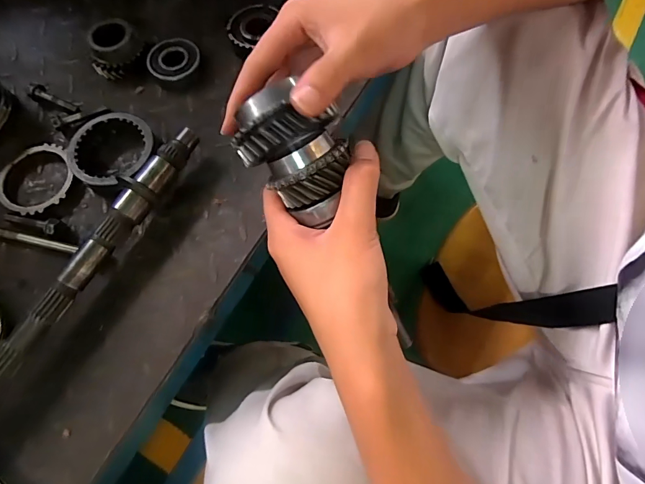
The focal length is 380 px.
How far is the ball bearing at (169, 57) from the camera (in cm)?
36.5
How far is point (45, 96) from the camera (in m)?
0.344
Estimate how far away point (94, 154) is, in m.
0.312
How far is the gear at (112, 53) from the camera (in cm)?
36.6
